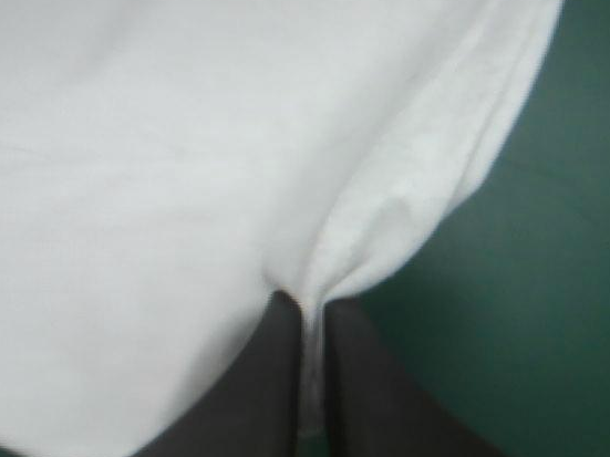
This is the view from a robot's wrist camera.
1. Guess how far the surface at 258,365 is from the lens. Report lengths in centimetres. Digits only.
8.8
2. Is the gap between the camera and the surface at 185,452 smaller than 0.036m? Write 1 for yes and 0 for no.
0
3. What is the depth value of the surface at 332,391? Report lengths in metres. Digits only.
0.096
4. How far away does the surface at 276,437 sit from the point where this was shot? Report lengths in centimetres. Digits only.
6.9
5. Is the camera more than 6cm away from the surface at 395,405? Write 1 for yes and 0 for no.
1
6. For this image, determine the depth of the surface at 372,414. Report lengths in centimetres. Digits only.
7.4
